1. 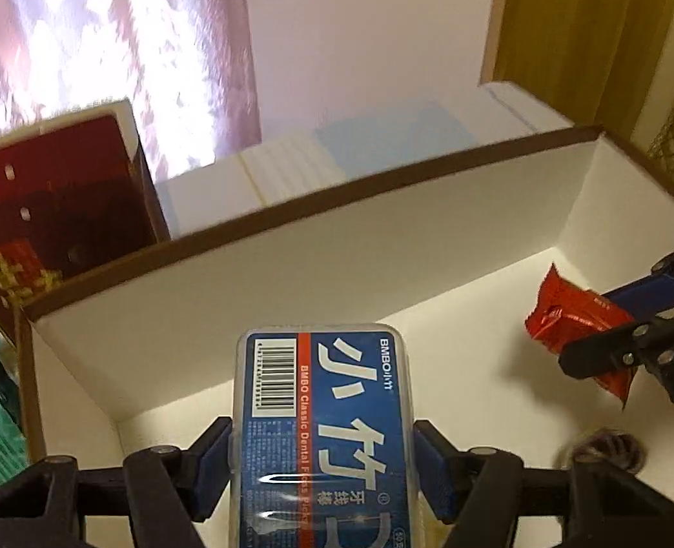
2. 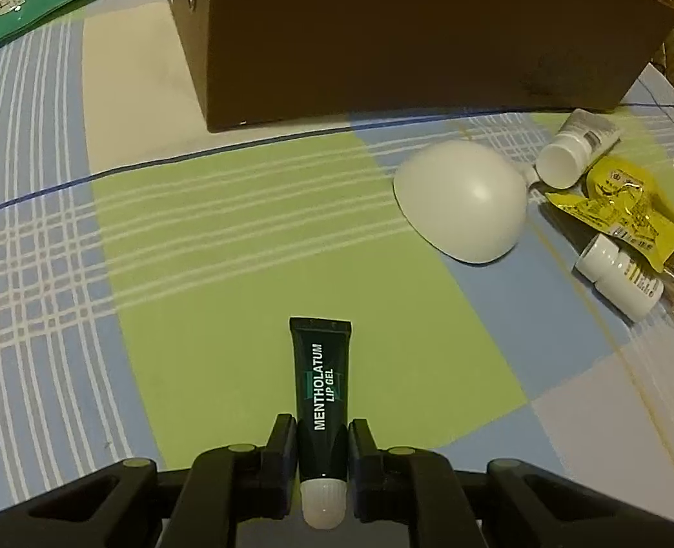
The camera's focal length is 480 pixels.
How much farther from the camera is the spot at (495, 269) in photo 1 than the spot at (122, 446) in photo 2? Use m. 0.175 m
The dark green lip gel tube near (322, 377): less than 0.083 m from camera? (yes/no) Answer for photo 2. No
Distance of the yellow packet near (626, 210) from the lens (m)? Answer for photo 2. 0.247 m
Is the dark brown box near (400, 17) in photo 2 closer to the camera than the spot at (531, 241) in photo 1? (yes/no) Yes
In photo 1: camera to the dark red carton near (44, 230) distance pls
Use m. 0.181 m
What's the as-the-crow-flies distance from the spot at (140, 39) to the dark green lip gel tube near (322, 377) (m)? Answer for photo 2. 0.265 m
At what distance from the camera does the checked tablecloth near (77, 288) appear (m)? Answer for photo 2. 0.179 m
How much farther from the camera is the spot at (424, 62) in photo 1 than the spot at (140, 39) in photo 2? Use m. 0.350 m
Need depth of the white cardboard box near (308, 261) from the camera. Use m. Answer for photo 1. 0.228 m
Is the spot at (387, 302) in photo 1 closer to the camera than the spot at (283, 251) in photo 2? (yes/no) No
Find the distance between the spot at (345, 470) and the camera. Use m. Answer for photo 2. 0.126 m
